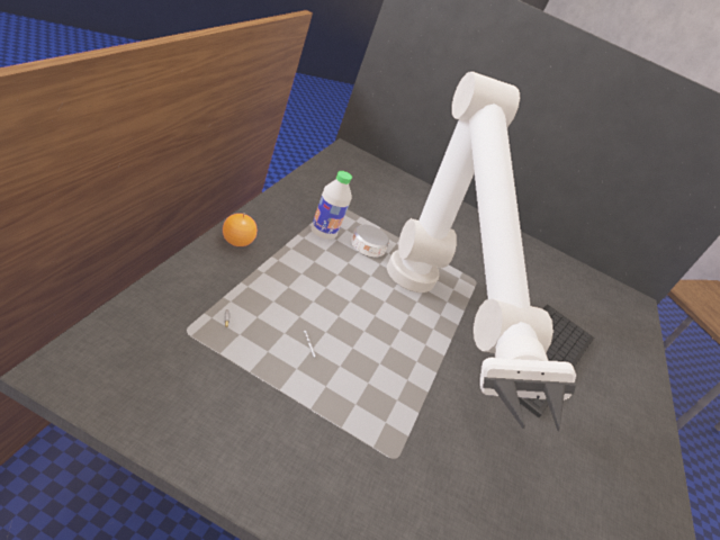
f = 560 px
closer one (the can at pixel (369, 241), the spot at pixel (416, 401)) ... The spot at pixel (416, 401)
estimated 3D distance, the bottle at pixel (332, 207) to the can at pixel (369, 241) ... 0.11 metres
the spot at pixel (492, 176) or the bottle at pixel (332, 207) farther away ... The bottle at pixel (332, 207)
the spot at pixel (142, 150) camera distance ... 1.14 metres
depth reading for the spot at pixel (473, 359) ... 1.10 metres
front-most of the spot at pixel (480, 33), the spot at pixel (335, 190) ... The spot at pixel (335, 190)
